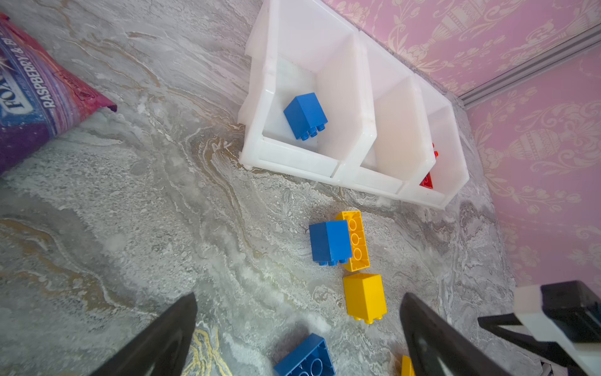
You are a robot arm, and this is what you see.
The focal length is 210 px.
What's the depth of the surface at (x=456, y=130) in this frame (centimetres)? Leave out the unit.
37.1

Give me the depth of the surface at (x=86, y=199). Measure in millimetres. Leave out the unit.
150

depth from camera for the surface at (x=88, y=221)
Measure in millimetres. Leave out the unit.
148

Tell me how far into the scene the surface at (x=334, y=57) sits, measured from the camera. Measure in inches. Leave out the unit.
11.1

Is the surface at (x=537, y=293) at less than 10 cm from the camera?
nope

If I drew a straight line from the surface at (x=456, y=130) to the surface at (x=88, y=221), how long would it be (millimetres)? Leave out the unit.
492

